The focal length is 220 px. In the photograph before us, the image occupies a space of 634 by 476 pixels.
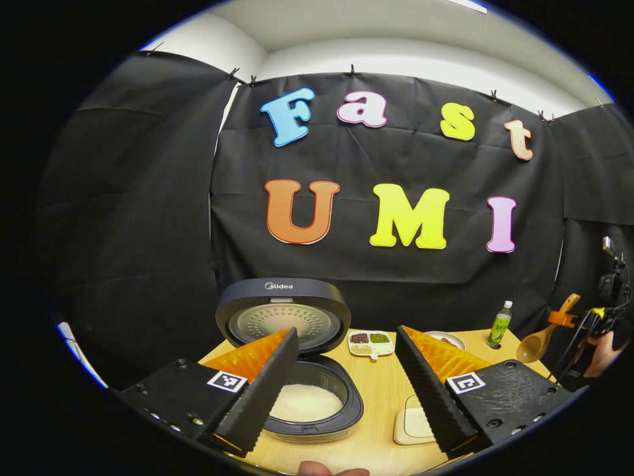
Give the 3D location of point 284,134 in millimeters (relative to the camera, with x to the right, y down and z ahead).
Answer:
(-173, -542, 871)

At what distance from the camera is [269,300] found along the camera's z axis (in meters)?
0.260

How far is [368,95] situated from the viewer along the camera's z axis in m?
0.765

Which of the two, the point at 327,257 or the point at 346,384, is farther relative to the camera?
the point at 327,257

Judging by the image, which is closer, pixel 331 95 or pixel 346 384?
pixel 346 384

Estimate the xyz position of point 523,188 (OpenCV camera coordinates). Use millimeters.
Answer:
(852, -254, 542)

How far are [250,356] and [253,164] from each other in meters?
0.962

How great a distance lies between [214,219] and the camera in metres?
0.944

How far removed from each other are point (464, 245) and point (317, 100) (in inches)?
40.19

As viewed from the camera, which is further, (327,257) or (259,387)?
(327,257)

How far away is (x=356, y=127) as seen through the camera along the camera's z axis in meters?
0.804

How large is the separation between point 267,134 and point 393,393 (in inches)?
47.64

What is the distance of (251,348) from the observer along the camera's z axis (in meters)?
0.110

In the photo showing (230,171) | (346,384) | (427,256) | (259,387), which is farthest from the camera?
(230,171)

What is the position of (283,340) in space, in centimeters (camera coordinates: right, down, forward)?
(-2.5, 7.6, 12.3)

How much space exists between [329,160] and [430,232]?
547 mm

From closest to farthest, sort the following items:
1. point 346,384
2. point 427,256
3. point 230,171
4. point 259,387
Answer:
point 259,387 → point 346,384 → point 427,256 → point 230,171

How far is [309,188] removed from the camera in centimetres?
87.7

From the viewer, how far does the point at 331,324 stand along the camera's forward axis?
0.333 m

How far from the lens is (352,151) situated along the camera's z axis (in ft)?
2.713

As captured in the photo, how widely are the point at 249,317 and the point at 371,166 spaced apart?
780 millimetres

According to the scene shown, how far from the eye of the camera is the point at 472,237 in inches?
27.05

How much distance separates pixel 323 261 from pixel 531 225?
96.5cm
